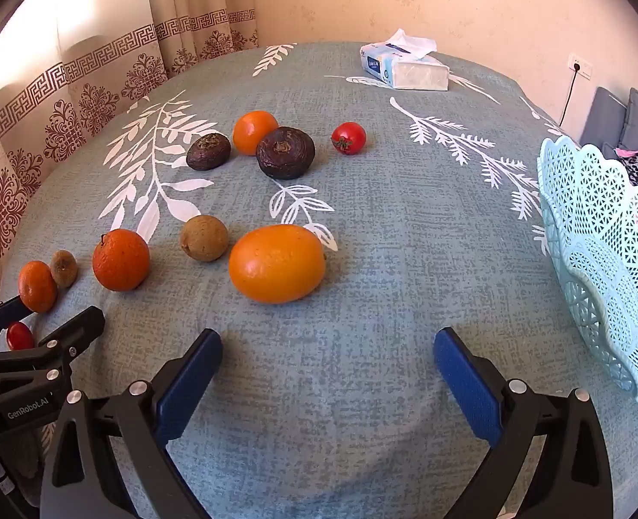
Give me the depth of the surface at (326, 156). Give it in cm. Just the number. 19.8
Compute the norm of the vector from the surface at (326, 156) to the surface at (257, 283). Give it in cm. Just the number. 13.2
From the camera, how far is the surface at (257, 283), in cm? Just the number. 10.8
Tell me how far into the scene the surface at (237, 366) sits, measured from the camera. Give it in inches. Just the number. 4.1
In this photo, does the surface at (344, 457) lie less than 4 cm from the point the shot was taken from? nope
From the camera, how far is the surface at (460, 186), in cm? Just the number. 17.0
